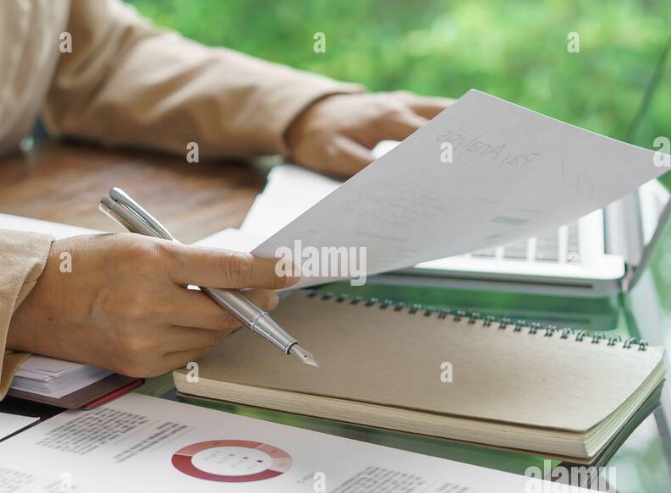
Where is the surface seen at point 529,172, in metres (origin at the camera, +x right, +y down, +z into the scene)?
(0.12, -0.05, 0.73)

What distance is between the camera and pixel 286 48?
151 inches

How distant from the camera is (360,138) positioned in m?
1.23

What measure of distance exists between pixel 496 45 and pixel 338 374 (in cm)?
292

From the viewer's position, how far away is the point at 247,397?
28.7 inches

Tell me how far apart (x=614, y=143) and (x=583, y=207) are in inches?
4.3

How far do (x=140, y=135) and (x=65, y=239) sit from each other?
0.58 meters

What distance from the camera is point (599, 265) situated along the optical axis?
98 centimetres

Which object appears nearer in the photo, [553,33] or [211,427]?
[211,427]

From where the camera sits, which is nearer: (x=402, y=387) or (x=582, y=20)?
(x=402, y=387)

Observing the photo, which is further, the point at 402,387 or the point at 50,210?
the point at 50,210

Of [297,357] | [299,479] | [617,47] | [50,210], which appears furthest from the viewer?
[617,47]

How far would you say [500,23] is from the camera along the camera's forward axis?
353 centimetres

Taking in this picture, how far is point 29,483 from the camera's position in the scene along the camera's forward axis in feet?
2.01

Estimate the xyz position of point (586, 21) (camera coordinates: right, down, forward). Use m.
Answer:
(0.73, -0.66, 3.44)

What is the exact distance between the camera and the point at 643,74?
3434 mm

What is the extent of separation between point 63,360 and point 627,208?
0.58 meters

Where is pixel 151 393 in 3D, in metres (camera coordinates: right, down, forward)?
(-0.12, 0.10, 0.75)

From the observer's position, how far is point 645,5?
3.39 m

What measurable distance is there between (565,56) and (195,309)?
9.63 feet

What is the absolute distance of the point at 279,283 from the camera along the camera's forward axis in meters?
0.73

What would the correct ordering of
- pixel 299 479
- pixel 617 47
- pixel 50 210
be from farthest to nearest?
pixel 617 47
pixel 50 210
pixel 299 479

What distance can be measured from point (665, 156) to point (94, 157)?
74cm
